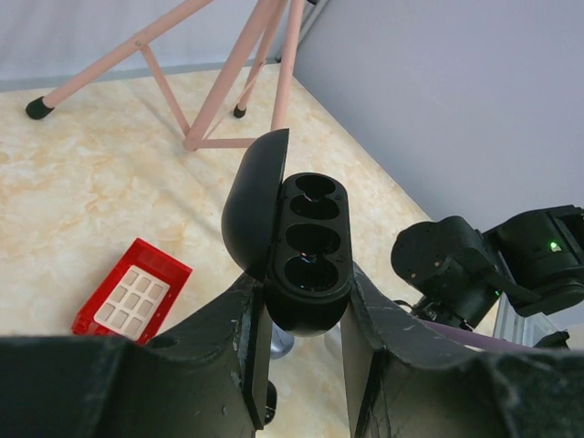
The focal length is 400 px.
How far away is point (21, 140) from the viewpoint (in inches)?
16.95

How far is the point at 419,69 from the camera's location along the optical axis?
0.811 m

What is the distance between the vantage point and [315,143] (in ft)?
2.529

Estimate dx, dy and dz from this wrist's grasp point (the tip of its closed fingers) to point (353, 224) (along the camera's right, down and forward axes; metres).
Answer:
(0.102, -0.011, 0.531)

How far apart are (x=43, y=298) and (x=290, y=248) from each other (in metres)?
0.331

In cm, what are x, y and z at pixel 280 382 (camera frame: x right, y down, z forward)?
(-1.2, 17.6, 42.4)

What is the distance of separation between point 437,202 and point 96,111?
709 mm

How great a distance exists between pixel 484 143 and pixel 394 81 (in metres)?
0.230

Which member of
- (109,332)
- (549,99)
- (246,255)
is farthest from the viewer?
(549,99)

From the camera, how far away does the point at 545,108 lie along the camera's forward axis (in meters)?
0.720

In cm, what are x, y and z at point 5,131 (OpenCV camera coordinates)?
(-30.5, -9.3, 42.7)

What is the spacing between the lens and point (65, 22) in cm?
48.9

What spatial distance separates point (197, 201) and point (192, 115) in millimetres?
175

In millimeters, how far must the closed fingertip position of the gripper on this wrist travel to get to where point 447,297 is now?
236

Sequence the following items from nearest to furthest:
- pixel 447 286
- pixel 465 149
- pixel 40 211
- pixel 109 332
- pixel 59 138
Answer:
pixel 447 286, pixel 109 332, pixel 40 211, pixel 59 138, pixel 465 149

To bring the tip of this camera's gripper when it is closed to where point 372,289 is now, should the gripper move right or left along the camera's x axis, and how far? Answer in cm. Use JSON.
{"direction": "right", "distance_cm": 1.8}

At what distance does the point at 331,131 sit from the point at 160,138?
15.80 inches

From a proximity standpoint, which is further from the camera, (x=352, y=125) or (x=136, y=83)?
(x=352, y=125)

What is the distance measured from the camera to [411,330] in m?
0.081

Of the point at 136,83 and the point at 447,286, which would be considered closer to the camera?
the point at 447,286

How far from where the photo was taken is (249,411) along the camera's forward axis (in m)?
0.083

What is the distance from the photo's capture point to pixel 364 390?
7.4 cm

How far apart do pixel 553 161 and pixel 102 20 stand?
0.807m

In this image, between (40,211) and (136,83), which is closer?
(40,211)

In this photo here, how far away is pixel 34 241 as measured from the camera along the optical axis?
1.231ft

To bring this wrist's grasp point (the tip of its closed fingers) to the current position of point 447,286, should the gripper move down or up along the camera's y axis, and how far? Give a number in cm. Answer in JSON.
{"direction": "down", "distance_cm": 3.8}

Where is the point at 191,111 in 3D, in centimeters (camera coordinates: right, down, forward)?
(-15.7, -16.7, 62.0)
